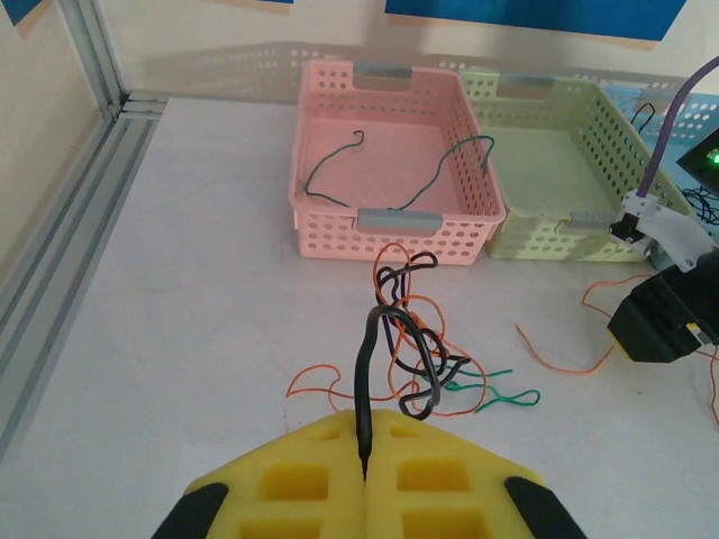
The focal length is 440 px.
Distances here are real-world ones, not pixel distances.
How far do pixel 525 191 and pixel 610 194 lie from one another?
0.375 feet

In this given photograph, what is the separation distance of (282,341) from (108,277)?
186 millimetres

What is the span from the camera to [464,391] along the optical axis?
1.289 ft

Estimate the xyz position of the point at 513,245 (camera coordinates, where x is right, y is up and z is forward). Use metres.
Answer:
(0.167, 0.026, 0.479)

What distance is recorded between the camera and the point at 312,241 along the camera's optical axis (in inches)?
17.55

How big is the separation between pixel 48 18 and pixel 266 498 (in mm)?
666

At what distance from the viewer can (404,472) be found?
0.232ft

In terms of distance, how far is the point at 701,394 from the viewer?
1.367 ft

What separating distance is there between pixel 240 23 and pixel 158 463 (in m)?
0.557

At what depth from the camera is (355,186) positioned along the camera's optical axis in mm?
548

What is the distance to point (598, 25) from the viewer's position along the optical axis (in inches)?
24.64

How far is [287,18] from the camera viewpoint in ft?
1.973

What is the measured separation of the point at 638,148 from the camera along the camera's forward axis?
53.7 cm

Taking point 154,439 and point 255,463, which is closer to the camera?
point 255,463

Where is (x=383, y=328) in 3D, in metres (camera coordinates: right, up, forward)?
(0.023, -0.057, 0.424)

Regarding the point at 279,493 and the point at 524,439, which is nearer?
the point at 279,493

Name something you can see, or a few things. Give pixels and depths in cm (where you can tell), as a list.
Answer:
- black cable [361,382]
- teal cable [506,394]
- pink basket [388,218]: 40.6 cm

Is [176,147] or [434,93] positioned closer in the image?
[176,147]
